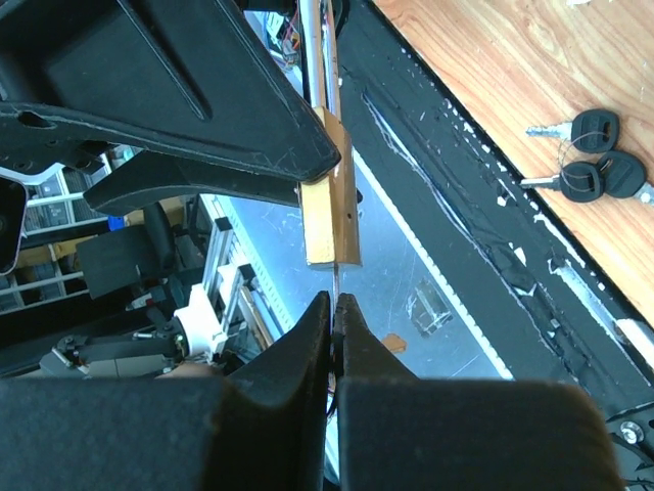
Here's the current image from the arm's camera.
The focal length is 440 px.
Please determine how far apart the spot at (94,267) and the spot at (107,124) are. I need it in cm. A rough figure will do. 364
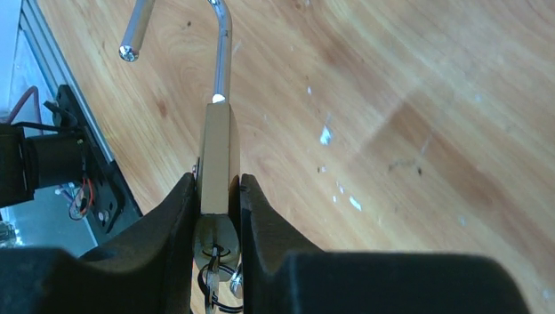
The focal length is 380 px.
Please determine how far apart the spot at (68,133) and the spot at (293,230) are. I need it in cm. A rough figure will do. 43
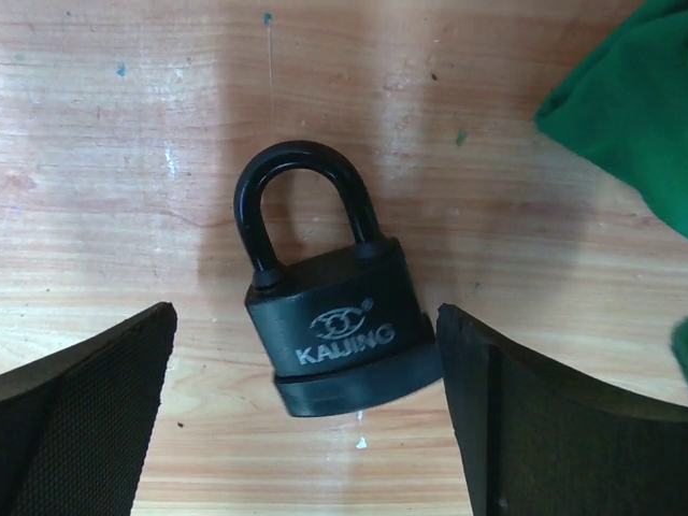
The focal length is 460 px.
Please determine how far apart the spot at (369,362) and the spot at (278,49) are. I need it in cm. A rough figure will do. 10
